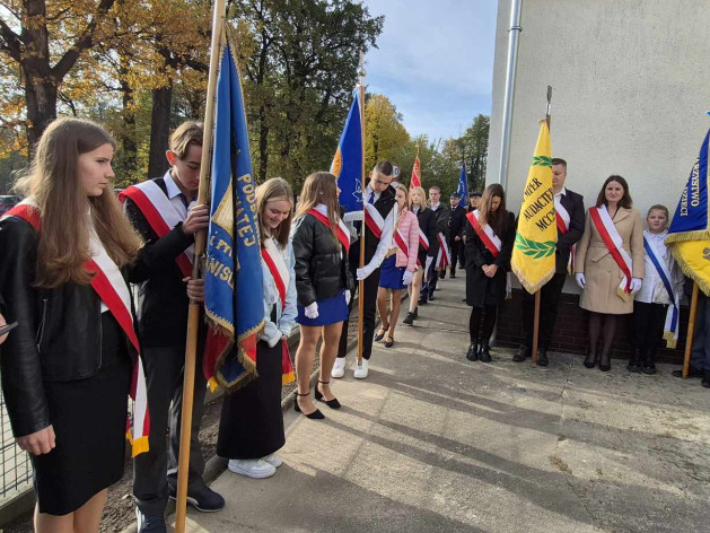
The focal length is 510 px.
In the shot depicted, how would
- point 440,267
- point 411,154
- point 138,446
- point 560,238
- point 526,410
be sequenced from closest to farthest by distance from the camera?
point 138,446 < point 526,410 < point 560,238 < point 440,267 < point 411,154

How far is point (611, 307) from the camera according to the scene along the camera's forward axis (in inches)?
201

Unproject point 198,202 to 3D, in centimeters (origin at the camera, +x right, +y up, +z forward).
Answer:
(-71, 30, 242)

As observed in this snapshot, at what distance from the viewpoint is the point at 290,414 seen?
4.08 m

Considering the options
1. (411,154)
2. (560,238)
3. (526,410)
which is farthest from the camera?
(411,154)

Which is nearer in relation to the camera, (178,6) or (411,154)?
(178,6)

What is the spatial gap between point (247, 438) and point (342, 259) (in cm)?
158

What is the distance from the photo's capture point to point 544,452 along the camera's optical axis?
11.3 feet

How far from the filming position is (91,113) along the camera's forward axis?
21084mm

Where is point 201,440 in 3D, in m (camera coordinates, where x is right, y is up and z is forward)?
(-1.05, -1.22, 3.71)

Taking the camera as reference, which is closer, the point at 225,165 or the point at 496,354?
the point at 225,165

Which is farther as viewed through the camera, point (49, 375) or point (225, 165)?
point (225, 165)

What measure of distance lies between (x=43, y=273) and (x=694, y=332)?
571 centimetres

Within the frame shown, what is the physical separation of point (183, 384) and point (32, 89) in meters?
12.5

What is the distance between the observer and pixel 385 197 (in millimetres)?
5199

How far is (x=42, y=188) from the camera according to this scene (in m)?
1.84

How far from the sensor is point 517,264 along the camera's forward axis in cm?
518

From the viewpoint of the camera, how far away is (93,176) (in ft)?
6.29

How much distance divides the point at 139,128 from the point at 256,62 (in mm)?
5903

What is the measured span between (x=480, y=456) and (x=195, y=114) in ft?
67.3

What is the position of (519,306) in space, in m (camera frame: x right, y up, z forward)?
(1.98, -0.47, 5.89)

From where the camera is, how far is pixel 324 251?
378 centimetres

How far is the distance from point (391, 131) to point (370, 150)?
780 cm
